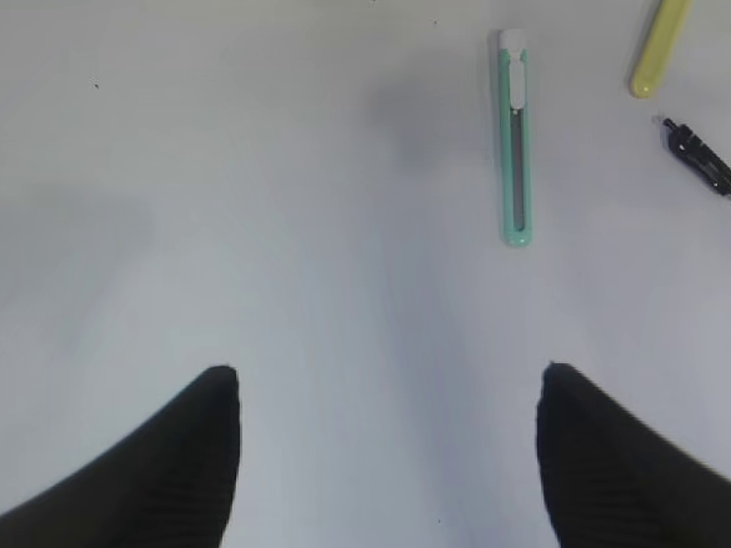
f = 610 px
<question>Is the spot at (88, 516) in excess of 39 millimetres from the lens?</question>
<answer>Yep.</answer>
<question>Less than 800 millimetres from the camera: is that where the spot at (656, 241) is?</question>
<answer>Yep.</answer>
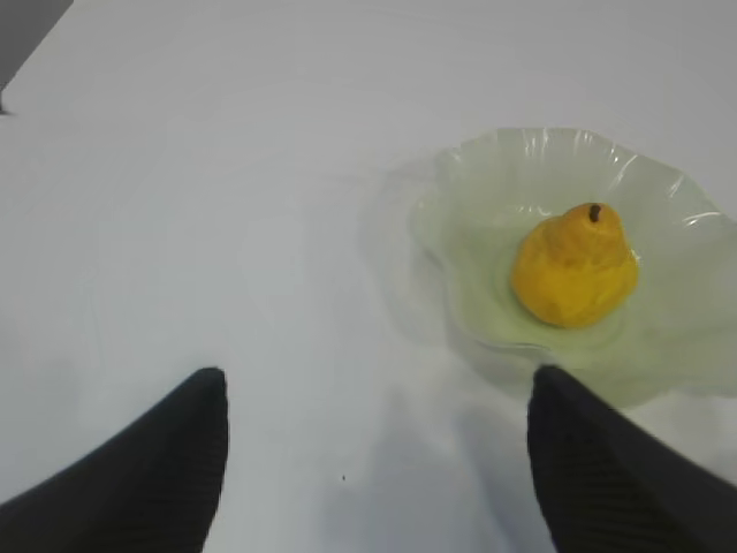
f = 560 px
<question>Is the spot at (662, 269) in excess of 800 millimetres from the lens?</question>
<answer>Nope.</answer>
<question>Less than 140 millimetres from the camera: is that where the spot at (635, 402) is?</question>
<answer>Nope.</answer>
